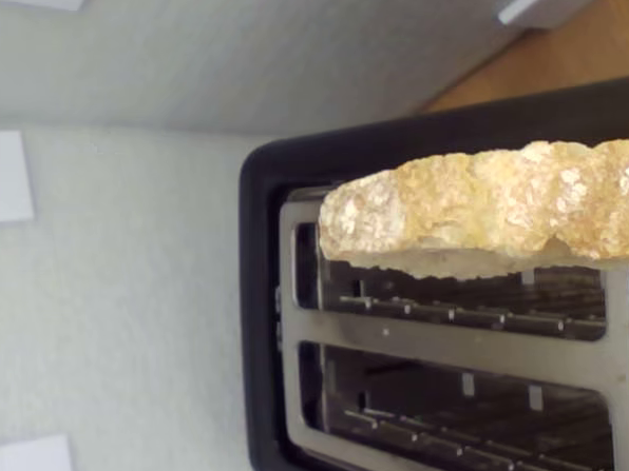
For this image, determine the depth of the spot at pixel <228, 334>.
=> Its depth is about 26.2 inches.
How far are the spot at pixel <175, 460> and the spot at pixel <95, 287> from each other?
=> Roughly 5.9 inches.
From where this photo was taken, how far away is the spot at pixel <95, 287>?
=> Looks like 24.0 inches.
